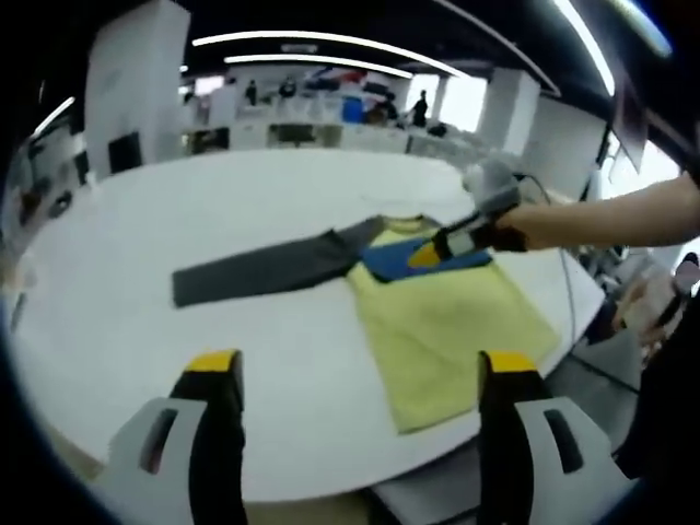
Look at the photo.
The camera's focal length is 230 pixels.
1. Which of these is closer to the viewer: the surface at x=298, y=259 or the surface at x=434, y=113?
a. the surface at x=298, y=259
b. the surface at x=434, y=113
a
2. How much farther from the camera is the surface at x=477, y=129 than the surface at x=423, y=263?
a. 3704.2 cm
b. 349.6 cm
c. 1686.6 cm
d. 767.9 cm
b
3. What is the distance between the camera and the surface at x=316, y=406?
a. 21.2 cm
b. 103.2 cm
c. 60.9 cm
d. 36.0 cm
a
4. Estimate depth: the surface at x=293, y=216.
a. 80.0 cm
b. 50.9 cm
b
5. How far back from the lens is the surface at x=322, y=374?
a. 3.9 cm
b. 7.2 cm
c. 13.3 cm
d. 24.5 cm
d
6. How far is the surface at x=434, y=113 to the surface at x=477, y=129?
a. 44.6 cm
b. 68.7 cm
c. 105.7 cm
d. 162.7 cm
d
